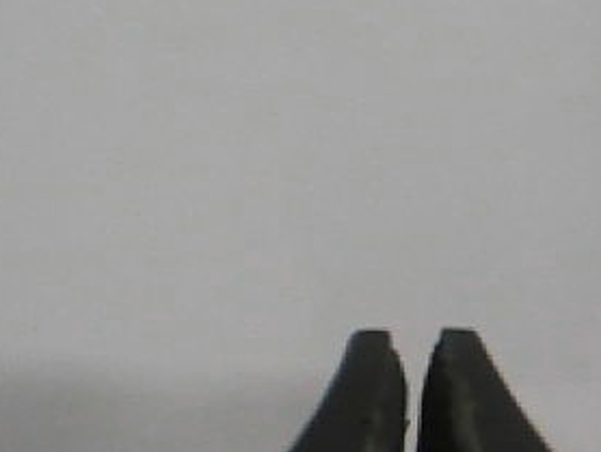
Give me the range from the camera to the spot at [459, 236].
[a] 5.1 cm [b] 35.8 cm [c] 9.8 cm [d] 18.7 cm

d

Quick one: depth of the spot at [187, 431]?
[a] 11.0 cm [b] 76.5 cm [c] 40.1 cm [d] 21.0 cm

d

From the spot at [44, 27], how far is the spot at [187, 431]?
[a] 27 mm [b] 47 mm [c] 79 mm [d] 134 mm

c

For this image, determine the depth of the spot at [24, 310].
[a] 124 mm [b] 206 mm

b

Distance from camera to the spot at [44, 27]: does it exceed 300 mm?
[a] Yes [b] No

b

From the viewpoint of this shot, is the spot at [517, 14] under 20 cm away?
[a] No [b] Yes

b

